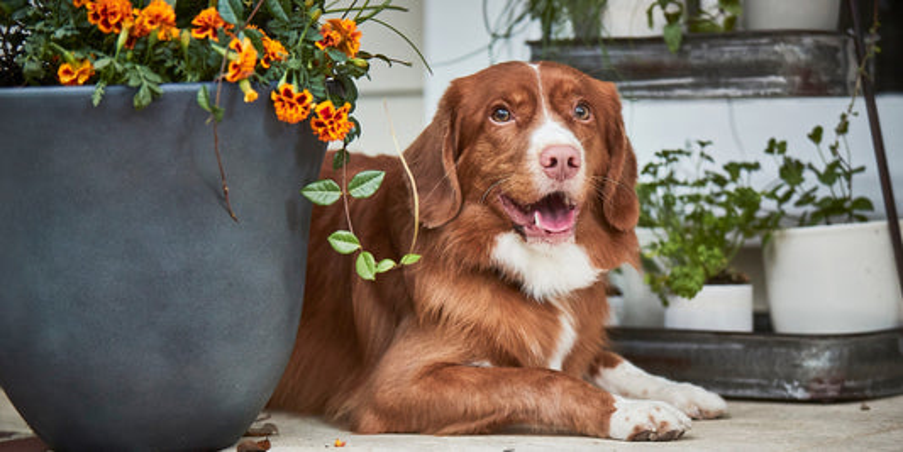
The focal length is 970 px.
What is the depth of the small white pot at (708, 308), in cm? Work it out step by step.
Opposite edges: (664, 309), (753, 309)
True size ≈ 25.3 cm
Size in the image = 753 − 664 = 89 px
Depth = focal length × true size ÷ size in the image = 970 × 25.3 ÷ 89 = 275.7 cm
